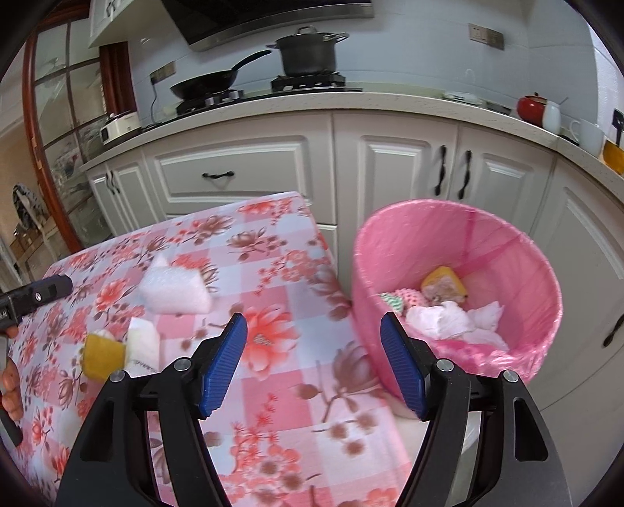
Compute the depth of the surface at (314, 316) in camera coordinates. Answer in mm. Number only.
252
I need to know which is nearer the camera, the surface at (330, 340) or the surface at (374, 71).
surface at (330, 340)
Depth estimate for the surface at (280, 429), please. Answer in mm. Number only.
161
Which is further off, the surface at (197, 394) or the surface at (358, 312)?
surface at (358, 312)
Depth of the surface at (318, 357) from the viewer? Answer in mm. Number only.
214
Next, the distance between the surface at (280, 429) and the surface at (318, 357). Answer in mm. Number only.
78
